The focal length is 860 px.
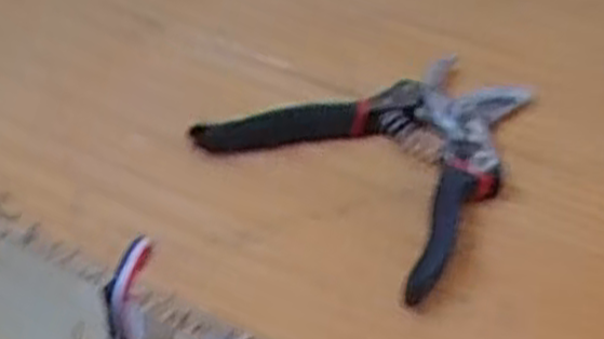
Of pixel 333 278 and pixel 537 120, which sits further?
pixel 537 120

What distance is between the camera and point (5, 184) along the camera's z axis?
39.9 centimetres

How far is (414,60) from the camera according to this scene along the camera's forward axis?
1.955 ft

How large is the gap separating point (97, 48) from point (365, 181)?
0.621ft

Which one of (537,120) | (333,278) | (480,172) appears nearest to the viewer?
(333,278)

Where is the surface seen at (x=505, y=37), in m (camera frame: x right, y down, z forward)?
(0.162, -0.106, 0.695)

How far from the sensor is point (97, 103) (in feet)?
1.533

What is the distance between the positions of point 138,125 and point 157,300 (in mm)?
121

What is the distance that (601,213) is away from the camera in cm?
44.6

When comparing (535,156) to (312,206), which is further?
(535,156)

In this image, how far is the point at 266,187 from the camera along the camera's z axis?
1.387 ft

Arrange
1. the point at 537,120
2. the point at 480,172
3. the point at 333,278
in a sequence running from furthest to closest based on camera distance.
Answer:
the point at 537,120 > the point at 480,172 > the point at 333,278

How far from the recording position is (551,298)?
393 millimetres

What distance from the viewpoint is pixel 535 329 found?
0.376m

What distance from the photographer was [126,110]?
0.458m

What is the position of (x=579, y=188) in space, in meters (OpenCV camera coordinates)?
(0.145, 0.010, 0.456)

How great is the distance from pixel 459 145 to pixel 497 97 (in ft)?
0.232

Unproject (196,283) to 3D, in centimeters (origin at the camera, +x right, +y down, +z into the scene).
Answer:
(-4.5, 4.9, 36.9)

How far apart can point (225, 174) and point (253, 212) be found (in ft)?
0.098

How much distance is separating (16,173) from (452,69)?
0.268 metres

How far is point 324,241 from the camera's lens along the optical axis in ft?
1.325

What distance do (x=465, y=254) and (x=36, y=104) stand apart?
23.7 centimetres

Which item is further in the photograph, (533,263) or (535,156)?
(535,156)
